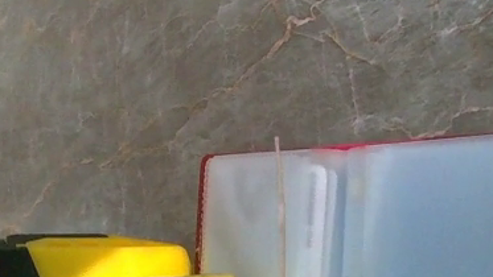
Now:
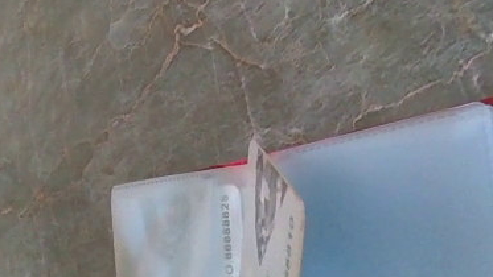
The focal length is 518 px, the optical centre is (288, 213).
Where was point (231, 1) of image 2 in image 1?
[347, 3]
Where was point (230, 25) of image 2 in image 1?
[343, 23]
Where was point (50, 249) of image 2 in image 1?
[133, 199]
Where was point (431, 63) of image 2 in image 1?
out of view
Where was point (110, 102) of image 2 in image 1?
[212, 74]
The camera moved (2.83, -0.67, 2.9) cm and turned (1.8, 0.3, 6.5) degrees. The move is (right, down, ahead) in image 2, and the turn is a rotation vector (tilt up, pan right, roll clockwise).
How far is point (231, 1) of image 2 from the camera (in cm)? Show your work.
Same point in image 1: (347, 3)
Lens distortion: small
Without the rotation = (347, 3) rotated by (-1.8, -0.3, -6.5) degrees = (321, 17)
Parallax in x = 321 - 231 = 90 px
Pixels from centre = 321 - 288 = 33 px
Depth = (focal length * move right - pixels from centre * move ahead) / parallax = (518 * 2.83 - 33 * 2.9) / 90 = (1465.94 - 95.7) / 90 = 1370.24 / 90 = 15.2 cm
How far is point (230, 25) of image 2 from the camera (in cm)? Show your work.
Same point in image 1: (343, 23)
Lens distortion: small
Without the rotation = (343, 23) rotated by (-1.8, -0.3, -6.5) degrees = (319, 37)
Parallax in x = 319 - 230 = 89 px
Pixels from centre = 319 - 288 = 31 px
Depth = (focal length * move right - pixels from centre * move ahead) / parallax = (518 * 2.83 - 31 * 2.9) / 89 = (1465.94 - 89.9) / 89 = 1376.04 / 89 = 15.5 cm
